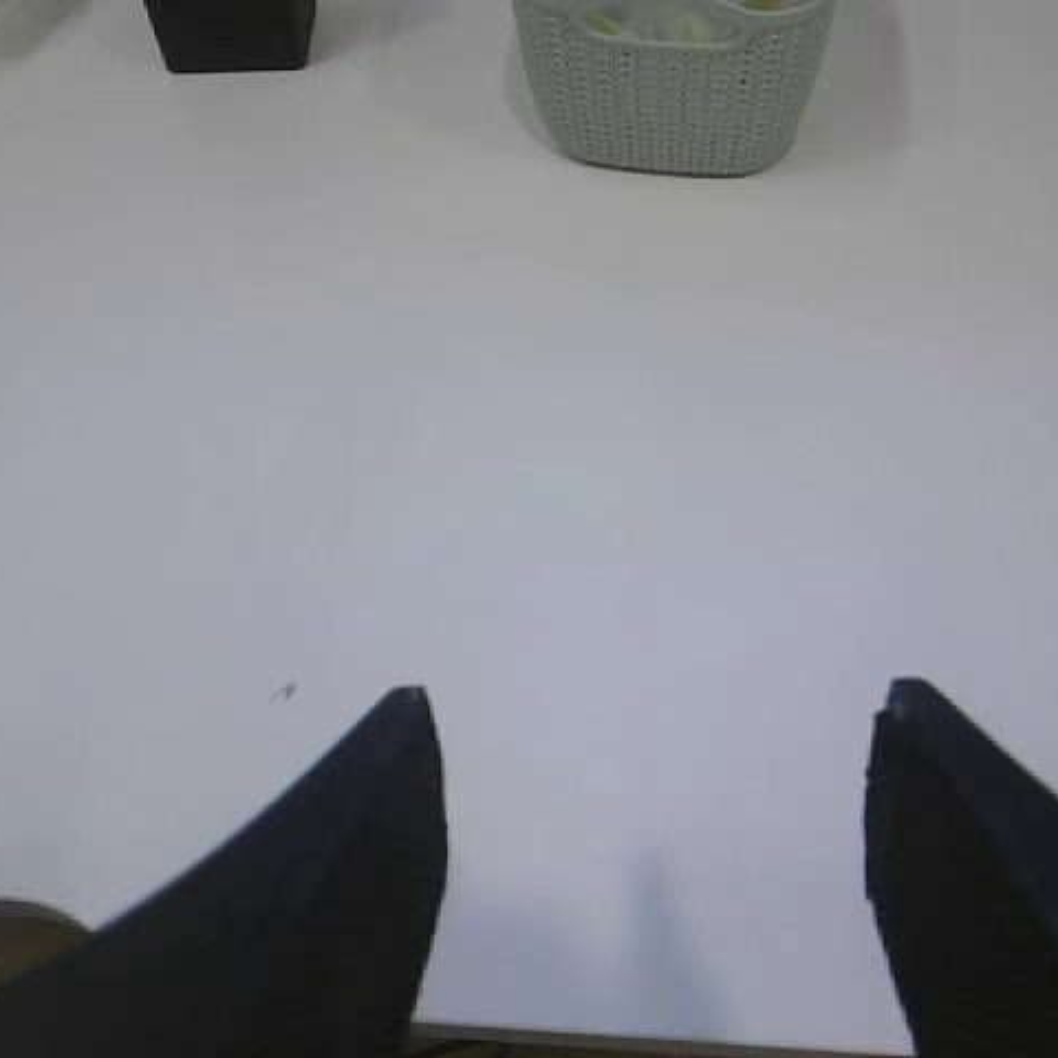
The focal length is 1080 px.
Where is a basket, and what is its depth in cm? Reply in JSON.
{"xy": [624, 104], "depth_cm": 50.3}
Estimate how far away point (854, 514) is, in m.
0.409
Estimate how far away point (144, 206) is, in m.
0.517
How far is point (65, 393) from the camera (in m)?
0.441
